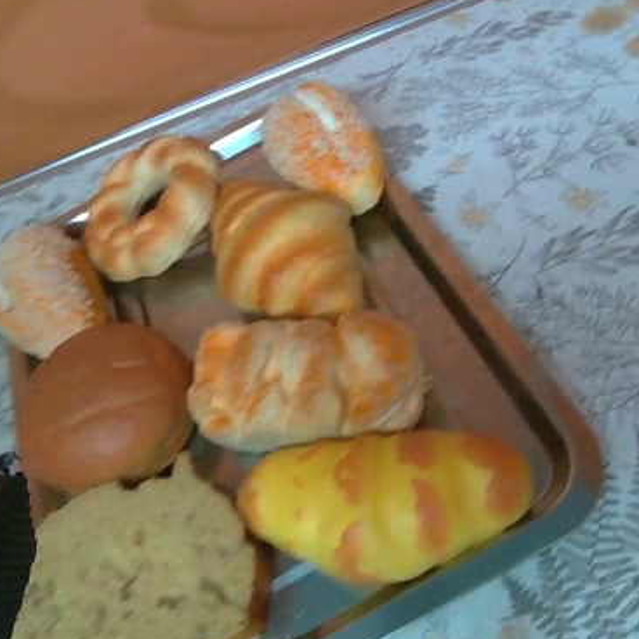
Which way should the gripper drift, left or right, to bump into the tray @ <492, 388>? right
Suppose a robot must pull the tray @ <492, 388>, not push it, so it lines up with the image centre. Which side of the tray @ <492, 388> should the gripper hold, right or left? left
